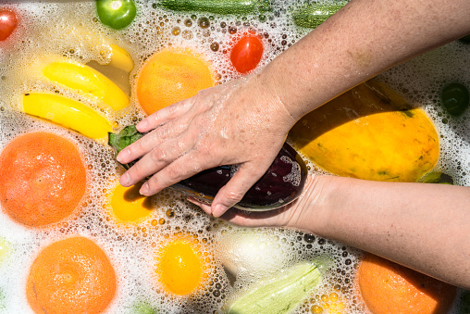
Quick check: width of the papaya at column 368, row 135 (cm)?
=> About 10.0 centimetres.
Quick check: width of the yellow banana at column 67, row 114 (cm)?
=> About 3.0 centimetres.
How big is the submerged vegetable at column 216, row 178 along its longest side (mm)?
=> 195 millimetres end to end.
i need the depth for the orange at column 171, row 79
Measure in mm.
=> 660 millimetres, roughly.
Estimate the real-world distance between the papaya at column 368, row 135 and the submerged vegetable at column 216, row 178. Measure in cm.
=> Looks like 16.4 centimetres.
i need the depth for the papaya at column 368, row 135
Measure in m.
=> Depth: 0.635 metres.
